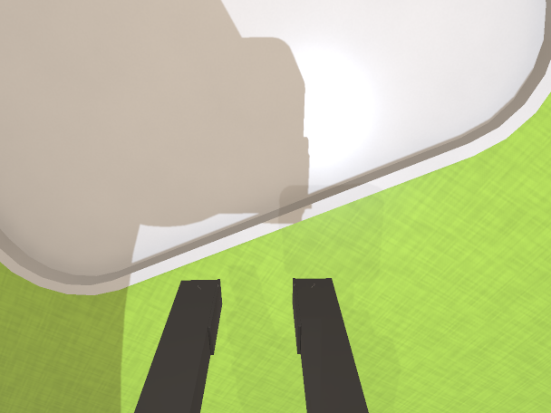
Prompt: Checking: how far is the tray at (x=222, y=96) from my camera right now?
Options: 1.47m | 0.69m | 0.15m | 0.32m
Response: 0.15m

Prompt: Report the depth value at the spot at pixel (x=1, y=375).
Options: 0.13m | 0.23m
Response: 0.23m

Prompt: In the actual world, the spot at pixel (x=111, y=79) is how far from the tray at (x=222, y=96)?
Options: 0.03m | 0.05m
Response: 0.05m

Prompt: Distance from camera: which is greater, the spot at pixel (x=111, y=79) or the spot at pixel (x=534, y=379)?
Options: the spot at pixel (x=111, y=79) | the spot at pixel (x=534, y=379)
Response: the spot at pixel (x=534, y=379)

